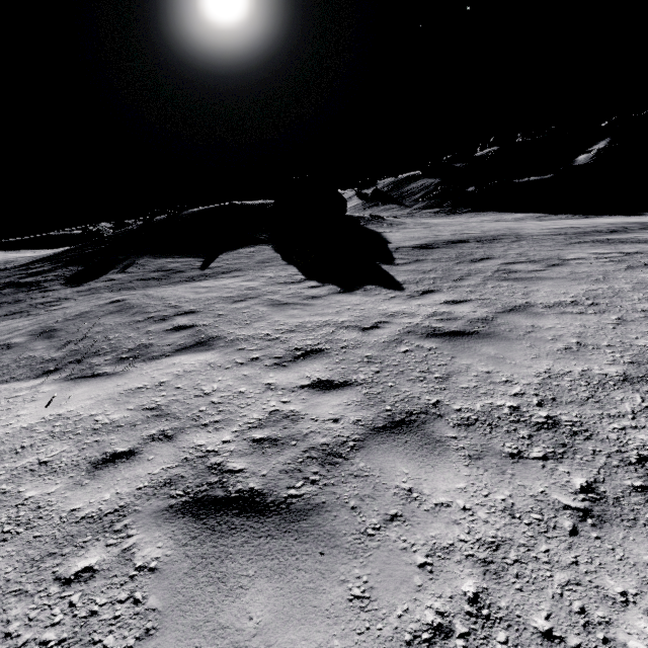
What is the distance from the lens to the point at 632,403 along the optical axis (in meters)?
3.27

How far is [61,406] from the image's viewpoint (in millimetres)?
4051

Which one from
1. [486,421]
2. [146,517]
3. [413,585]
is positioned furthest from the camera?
[486,421]

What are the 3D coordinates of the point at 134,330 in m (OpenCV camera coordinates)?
(-4.16, 0.14, 7.10)

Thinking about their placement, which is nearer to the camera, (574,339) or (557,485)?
(557,485)

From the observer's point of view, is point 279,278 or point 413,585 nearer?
point 413,585

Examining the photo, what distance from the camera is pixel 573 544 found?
2.05 metres

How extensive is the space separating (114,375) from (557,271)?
32.6 feet

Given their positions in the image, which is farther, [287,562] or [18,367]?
[18,367]

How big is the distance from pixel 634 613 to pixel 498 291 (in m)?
6.48

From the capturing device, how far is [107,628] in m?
1.77

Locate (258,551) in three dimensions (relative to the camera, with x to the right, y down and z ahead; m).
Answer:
(-0.43, 1.50, 2.14)

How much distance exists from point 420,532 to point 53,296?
16.0 metres

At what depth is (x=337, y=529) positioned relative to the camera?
7.42 feet

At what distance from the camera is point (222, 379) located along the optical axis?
446cm

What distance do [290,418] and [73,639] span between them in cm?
213

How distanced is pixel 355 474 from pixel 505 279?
286 inches

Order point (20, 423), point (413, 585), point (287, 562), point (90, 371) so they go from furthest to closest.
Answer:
point (90, 371) → point (20, 423) → point (287, 562) → point (413, 585)

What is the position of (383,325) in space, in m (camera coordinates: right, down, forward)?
(1.09, 0.03, 5.96)

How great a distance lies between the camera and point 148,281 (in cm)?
1295

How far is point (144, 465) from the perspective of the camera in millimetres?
2934

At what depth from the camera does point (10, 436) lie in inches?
136

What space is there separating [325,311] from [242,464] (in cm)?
467
